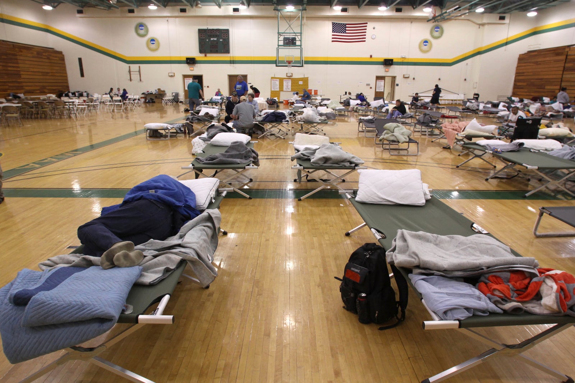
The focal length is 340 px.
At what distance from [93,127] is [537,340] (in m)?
12.0

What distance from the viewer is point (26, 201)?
446 cm

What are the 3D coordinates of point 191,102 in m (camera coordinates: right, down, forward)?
(-3.32, -3.08, 11.75)

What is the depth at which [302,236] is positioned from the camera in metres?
3.52

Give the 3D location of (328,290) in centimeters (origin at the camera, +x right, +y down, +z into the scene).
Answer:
(32, 77, 262)

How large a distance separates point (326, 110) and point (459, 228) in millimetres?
9399

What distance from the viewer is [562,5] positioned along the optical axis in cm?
1670

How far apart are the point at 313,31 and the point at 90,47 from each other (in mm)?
12961

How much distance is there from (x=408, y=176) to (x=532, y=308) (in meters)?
1.82

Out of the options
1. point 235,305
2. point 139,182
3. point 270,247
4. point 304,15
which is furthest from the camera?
point 304,15

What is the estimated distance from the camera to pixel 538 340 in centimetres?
181

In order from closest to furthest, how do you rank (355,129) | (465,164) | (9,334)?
(9,334), (465,164), (355,129)

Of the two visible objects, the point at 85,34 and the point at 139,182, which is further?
the point at 85,34

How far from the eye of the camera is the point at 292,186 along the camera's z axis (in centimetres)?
511

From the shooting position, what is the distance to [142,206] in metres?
2.44

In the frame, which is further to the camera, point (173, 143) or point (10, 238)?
point (173, 143)

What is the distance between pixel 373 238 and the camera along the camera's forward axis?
3.52m

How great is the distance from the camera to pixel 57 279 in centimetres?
184

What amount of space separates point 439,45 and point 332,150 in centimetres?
1872

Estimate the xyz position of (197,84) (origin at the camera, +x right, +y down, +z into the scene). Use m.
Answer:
(-3.07, -3.62, 11.48)

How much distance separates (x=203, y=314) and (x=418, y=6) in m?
20.8

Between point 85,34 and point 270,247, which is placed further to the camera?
point 85,34

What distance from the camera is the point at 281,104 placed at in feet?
62.6
